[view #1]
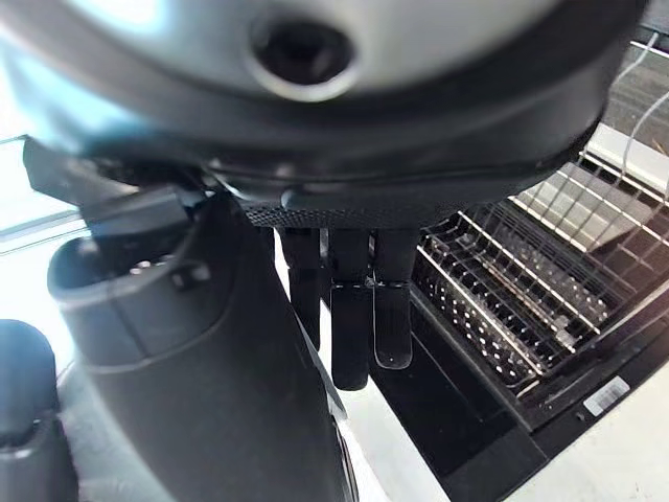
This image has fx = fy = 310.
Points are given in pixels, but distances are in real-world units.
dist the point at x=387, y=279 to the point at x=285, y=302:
3.2 in
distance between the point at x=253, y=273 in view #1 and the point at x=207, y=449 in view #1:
1.4 in
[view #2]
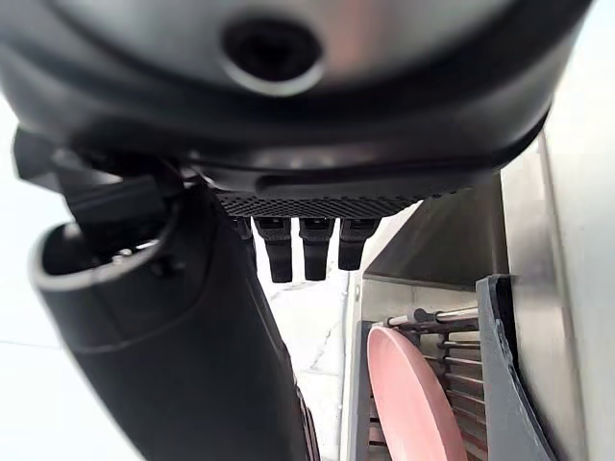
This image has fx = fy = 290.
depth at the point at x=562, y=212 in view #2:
4.5 in
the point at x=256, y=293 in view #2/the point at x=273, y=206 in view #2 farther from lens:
the point at x=273, y=206 in view #2
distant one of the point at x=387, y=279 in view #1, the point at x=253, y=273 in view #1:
the point at x=387, y=279 in view #1
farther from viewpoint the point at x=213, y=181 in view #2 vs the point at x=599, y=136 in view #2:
the point at x=599, y=136 in view #2
